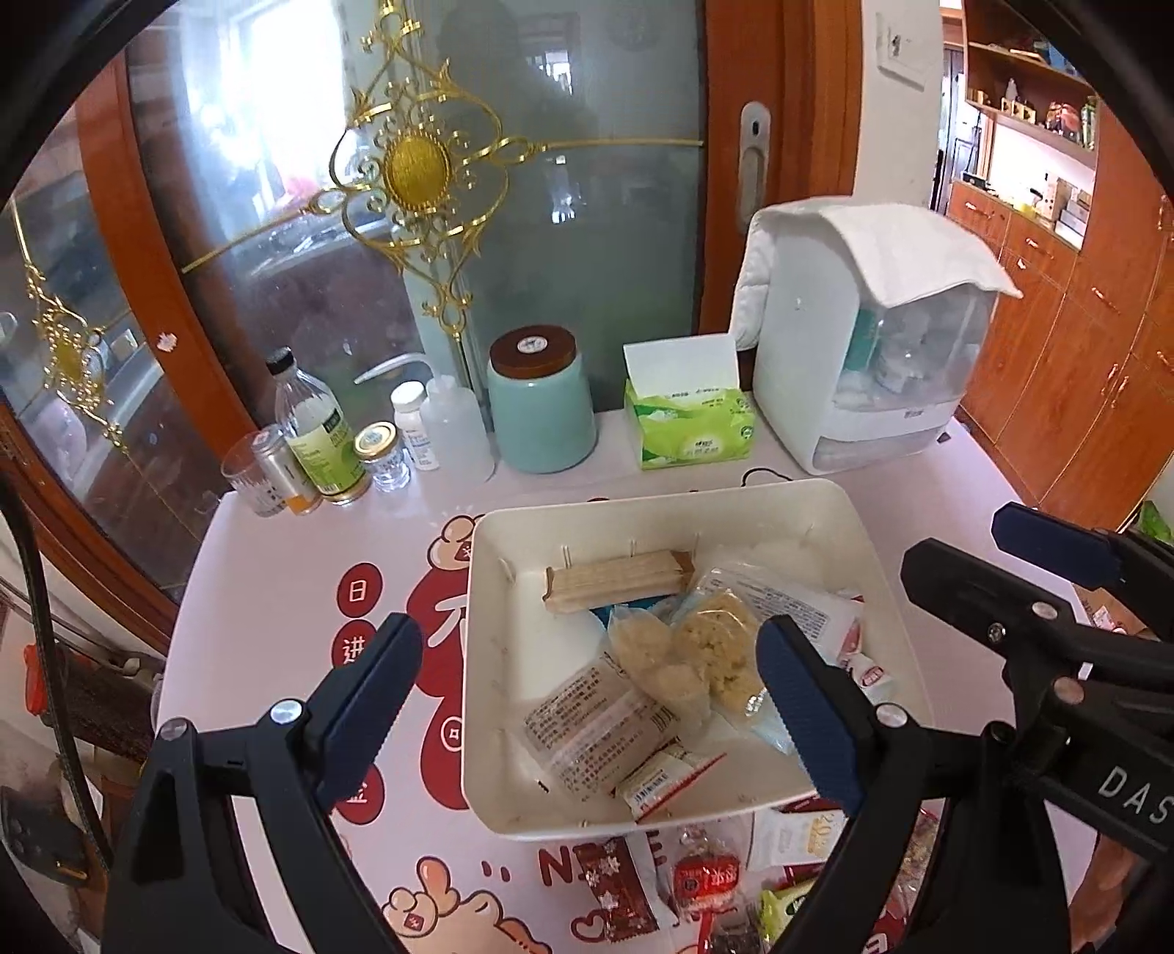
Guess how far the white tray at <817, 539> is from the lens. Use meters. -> 0.383
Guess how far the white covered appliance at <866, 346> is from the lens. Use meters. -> 0.347
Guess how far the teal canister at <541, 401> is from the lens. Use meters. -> 0.428
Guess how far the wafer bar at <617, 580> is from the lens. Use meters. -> 0.370
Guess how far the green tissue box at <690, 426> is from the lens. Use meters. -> 0.454
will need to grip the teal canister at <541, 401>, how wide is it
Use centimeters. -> 10.4
